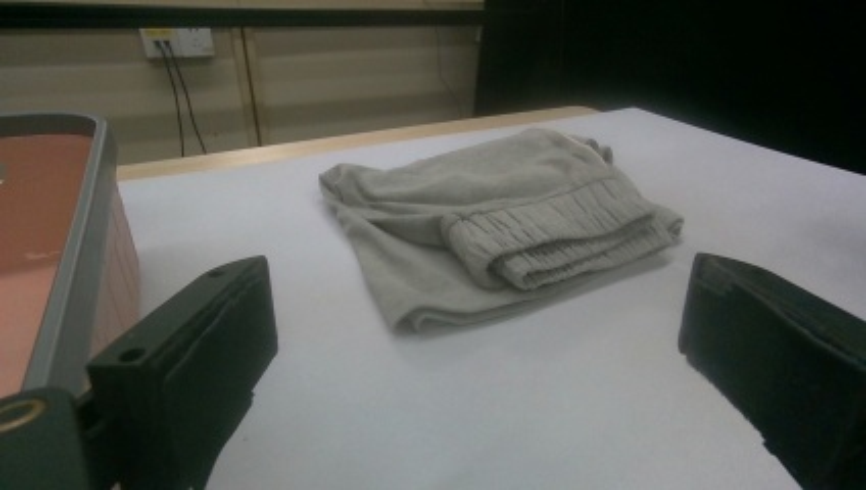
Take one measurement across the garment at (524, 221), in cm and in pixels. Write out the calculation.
True size: about 20.0 cm
Opposite edges: (354, 253), (646, 199)
Size in the image = sqrt((646 - 354)^2 + (253 - 199)^2) = 297 px
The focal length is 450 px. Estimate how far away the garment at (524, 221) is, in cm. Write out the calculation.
Distance from the camera = focal length * true size / size in the image = 450 * 20.0 / 297 = 30.3 cm
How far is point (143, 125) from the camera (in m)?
1.256
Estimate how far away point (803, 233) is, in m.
0.355
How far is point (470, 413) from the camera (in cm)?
19.6
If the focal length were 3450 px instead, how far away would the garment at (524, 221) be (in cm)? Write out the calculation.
Distance from the camera = focal length * true size / size in the image = 3450 * 20.0 / 297 = 232.3 cm
